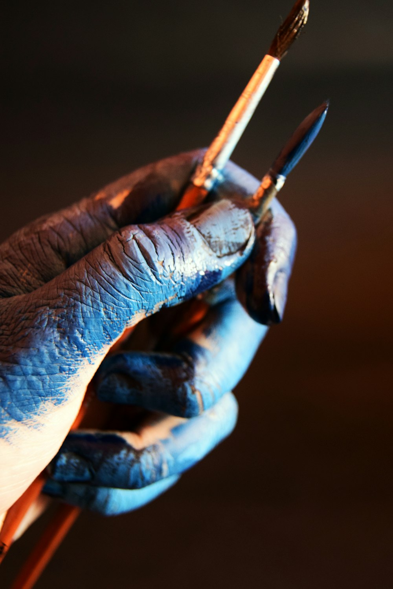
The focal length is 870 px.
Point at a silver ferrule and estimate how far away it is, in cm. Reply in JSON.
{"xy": [235, 125], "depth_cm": 24.7}
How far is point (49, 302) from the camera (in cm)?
22.0
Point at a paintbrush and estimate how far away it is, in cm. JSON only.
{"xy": [287, 162], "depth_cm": 24.1}
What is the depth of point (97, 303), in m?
0.217
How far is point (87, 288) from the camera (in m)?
0.218
